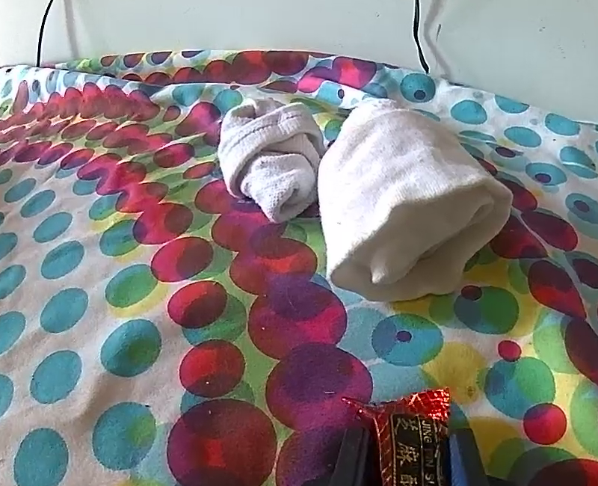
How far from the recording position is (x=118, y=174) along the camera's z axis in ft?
0.844

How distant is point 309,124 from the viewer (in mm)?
209

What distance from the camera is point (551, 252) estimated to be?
17.6cm

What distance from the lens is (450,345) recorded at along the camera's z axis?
149 mm

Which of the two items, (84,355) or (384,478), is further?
(84,355)

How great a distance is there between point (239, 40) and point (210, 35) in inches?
1.12

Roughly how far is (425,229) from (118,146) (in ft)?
0.738

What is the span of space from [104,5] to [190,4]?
0.104m

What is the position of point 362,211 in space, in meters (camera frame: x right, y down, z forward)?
(0.020, -0.010, 0.149)

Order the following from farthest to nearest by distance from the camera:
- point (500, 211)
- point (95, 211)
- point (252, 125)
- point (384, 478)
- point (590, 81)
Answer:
point (590, 81) → point (95, 211) → point (252, 125) → point (500, 211) → point (384, 478)

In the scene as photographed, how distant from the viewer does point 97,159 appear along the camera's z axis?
0.278 m

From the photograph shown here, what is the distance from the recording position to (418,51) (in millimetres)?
304

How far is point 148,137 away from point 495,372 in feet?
0.838

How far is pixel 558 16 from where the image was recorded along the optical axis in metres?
0.246

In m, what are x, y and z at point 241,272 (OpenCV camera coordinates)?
(-0.023, 0.011, 0.186)

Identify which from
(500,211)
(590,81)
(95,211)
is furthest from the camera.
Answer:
(590,81)

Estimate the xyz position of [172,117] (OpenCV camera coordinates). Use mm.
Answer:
(-92, -90, 310)

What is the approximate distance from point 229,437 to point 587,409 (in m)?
0.112

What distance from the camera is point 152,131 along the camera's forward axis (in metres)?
0.298

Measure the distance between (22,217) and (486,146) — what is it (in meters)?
0.279

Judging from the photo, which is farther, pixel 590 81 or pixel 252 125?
pixel 590 81

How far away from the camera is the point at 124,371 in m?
0.153

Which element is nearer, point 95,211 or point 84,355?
point 84,355
